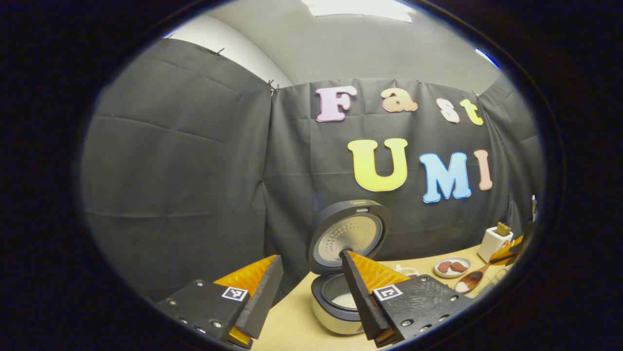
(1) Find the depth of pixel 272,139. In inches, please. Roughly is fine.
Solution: 41 inches
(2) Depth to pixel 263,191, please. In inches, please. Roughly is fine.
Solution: 38 inches
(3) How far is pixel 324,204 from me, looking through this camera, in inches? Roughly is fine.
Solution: 35 inches
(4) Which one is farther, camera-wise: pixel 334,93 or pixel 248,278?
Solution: pixel 334,93
